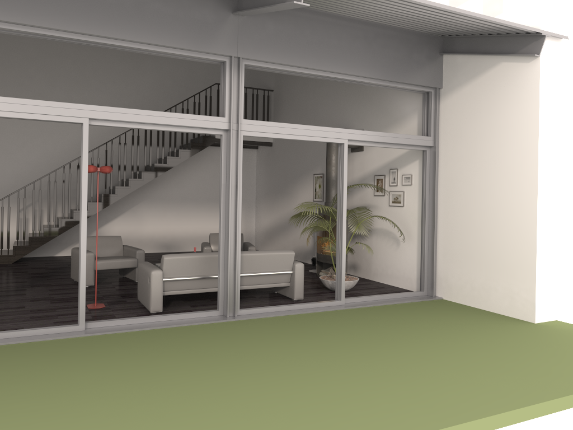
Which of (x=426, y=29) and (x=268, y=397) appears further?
(x=426, y=29)

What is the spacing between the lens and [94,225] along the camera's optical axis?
11488 millimetres

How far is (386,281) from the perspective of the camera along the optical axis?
8.35m

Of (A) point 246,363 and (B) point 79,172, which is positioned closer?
(A) point 246,363

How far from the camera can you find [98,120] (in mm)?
5246

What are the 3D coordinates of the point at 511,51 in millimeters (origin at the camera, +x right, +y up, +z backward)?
(2817, 1812, -6217)

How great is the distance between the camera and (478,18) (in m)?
5.40

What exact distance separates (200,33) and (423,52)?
130 inches

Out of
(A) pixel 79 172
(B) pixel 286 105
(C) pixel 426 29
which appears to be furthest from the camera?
(B) pixel 286 105

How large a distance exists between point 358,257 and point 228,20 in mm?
4989

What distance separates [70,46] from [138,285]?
8.14 meters

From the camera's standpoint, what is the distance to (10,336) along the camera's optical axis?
483 cm

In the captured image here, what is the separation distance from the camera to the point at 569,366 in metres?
4.37

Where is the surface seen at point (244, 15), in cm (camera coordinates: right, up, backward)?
(-49, 211, -582)

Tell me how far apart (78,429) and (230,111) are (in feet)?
12.2

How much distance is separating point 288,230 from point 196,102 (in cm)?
466

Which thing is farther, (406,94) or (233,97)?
(406,94)

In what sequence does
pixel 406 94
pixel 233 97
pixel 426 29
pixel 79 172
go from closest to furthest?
1. pixel 233 97
2. pixel 426 29
3. pixel 406 94
4. pixel 79 172

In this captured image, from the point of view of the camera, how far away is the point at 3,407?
10.9ft

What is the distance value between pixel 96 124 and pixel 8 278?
4465 millimetres

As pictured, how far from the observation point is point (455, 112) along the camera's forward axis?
705 centimetres

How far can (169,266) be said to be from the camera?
19.8 feet

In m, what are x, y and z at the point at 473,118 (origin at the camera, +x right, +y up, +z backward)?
(2.54, 1.05, -6.76)
